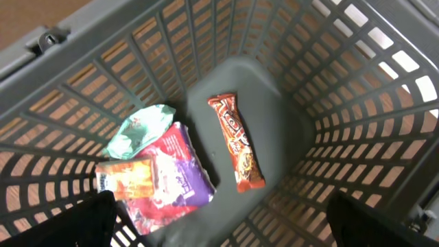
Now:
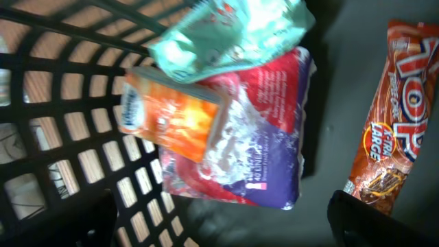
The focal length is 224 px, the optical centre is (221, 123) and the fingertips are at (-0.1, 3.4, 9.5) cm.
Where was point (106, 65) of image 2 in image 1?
[78, 172]
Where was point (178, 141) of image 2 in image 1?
[137, 188]
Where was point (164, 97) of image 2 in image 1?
[122, 168]
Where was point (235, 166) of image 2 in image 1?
[173, 189]
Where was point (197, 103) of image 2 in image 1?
[139, 163]
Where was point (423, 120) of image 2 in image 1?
[240, 127]
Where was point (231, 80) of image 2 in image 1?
[151, 148]
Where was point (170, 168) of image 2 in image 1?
[138, 215]
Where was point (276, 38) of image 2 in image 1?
[162, 122]
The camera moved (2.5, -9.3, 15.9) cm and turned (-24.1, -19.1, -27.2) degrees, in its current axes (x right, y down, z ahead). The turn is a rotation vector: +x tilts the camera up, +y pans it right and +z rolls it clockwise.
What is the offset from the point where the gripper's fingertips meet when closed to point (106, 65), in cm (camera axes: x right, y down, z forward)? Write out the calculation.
Match in image 1: (78, 172)
Lens distortion: small
Corrected for the turn = (78, 172) rotated by (24.1, 19.1, 27.2) degrees = (177, 30)
Disparity in x = 177 − 106 = 71 px
Pixels from centre = 177 − 221 = -44 px
Depth = (focal length × move right − pixels from centre × move ahead) / disparity = (224 × 2.5 − (-44) × 15.9) / 71 = (560 − (-699.6)) / 71 = 1259.6 / 71 = 17.7 cm
Right of the camera ≈ -9.2 cm
Down from the camera ≈ -4.7 cm
Offset = (right, down, depth) − fingertips = (-9.2, -4.7, 17.7) − (-0.1, 3.4, 9.5) = (-9.1, -8.1, 8.2) cm
Between the fingers? no
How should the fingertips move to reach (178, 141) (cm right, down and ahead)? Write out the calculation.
Match in image 1: (137, 188)
Lens distortion: small
Corrected for the turn = (137, 188) rotated by (24.1, 19.1, 27.2) degrees = (217, 68)
Disparity in y = 68 − 141 = -73 px
Pixels from centre = 68 − 123 = -55 px
Depth = (focal length × move down − pixels from centre × move ahead) / disparity = (224 × (-9.3) − (-55) × 15.9) / (-73) = (-2083.2 − (-874.5)) / (-73) = -1208.7 / (-73) = 16.6 cm
Right of the camera = (x − centre x) × depth / focal length = (178 − 221) × 16.6 / 224 = -3.2 cm
Down from the camera = (y − centre y) × depth / focal length = (141 − 123) × 16.6 / 224 = 1.3 cm
Offset = (right, down, depth) − fingertips = (-3.2, 1.3, 16.6) − (-0.1, 3.4, 9.5) = (-3.1, -2.1, 7.1) cm
Between the fingers? no
